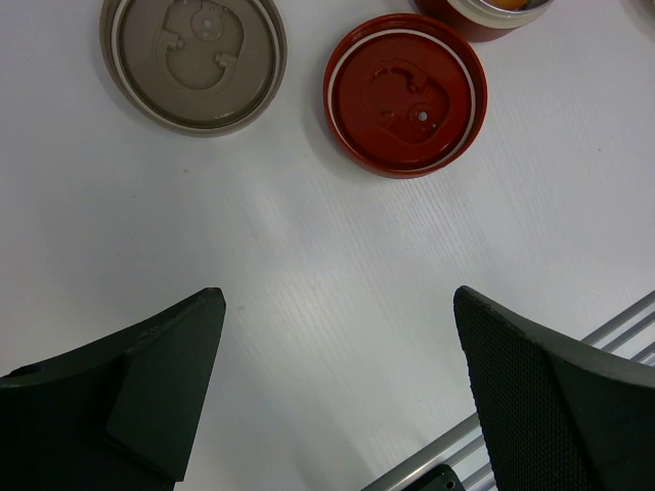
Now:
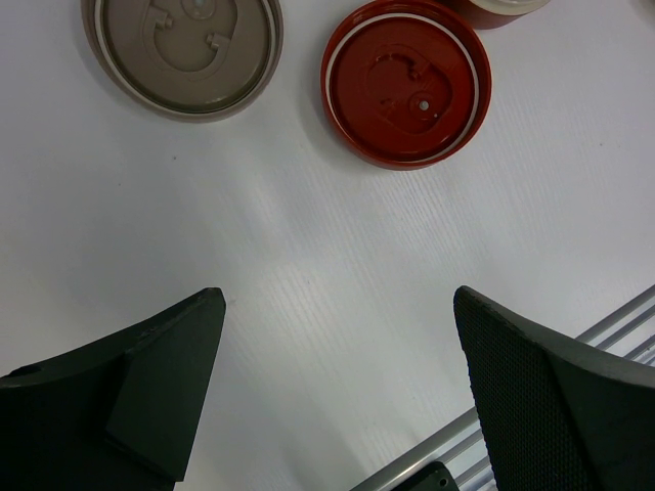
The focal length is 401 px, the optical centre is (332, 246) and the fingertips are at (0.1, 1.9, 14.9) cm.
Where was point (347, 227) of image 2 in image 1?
[351, 234]
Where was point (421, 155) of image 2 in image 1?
[421, 164]
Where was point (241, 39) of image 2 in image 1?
[247, 58]
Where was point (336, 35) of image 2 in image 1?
[337, 52]
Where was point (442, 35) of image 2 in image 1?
[439, 49]
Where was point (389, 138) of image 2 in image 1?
[390, 148]
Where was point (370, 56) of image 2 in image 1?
[370, 71]
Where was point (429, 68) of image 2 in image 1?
[427, 80]
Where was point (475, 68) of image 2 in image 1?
[471, 79]
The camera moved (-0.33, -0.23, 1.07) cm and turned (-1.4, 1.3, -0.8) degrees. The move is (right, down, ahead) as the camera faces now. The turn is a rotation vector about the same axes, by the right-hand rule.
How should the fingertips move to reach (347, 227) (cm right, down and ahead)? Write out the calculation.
Same point in image 1: (351, 234)
Lens distortion: small
Without the rotation = (351, 234) rotated by (1.4, -1.3, 0.8) degrees = (342, 224)
Parallax in x = 342 - 347 = -5 px, too small to triangulate
Estimated depth ≈ 30.2 cm
Right of the camera = (x - centre x) × depth / focal length = (347 - 332) × 30.2 / 401 = 1.1 cm
Down from the camera = (y - centre y) × depth / focal length = (227 - 246) × 30.2 / 401 = -1.4 cm
From the fingertips = (right, down, depth) - fingertips = (1.1, -1.4, 30.2) - (0.1, 1.9, 14.9) = (1.0, -3.3, 15.3) cm
Between the fingers? no
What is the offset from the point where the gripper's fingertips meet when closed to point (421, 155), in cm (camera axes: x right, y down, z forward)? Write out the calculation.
Same point in image 1: (421, 164)
Lens distortion: small
Without the rotation = (421, 164) rotated by (1.4, -1.3, 0.8) degrees = (413, 155)
Parallax in x = 413 - 421 = -8 px, too small to triangulate
Estimated depth ≈ 28.0 cm
Right of the camera = (x - centre x) × depth / focal length = (421 - 332) × 28.0 / 401 = 6.2 cm
Down from the camera = (y - centre y) × depth / focal length = (155 - 246) × 28.0 / 401 = -6.4 cm
From the fingertips = (right, down, depth) - fingertips = (6.2, -6.4, 28.0) - (0.1, 1.9, 14.9) = (6.1, -8.3, 13.1) cm
Between the fingers? no
